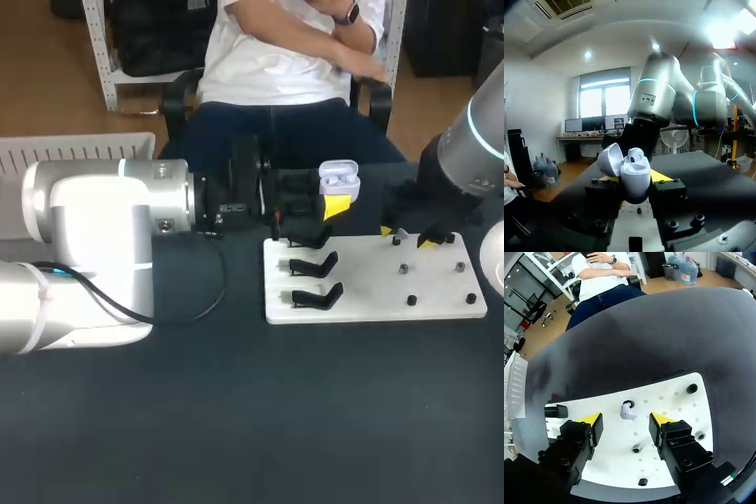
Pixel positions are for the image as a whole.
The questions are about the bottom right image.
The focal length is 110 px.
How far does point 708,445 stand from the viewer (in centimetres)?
9.9

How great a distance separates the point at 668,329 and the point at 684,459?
0.568 ft

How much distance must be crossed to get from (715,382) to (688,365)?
48 millimetres

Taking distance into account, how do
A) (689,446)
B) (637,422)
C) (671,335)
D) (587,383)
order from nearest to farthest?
(689,446), (637,422), (671,335), (587,383)

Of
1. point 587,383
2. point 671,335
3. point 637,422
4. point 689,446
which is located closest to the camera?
point 689,446

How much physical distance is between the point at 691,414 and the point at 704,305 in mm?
208

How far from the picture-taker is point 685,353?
0.144 metres

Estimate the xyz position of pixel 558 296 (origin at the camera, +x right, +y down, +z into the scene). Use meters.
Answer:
(-2.343, -2.639, 2.338)

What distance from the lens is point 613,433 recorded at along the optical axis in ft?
0.461

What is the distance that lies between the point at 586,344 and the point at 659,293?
0.637ft

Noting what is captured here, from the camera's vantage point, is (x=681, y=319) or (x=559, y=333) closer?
(x=681, y=319)

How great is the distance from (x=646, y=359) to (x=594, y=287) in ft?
2.728

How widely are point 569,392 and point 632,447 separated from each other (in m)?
0.149

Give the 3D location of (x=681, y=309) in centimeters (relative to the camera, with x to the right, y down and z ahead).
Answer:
(9.7, -12.9, 16.3)

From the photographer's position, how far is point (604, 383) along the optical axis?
17.0cm

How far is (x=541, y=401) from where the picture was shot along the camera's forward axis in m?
0.212

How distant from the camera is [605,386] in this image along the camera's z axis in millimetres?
168

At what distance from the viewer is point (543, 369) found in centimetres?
23.9

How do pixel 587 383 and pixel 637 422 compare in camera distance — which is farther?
pixel 587 383

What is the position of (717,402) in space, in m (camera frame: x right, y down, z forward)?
(0.119, 0.034, 0.114)

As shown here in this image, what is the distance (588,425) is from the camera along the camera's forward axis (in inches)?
3.32

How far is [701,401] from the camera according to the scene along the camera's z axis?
118mm
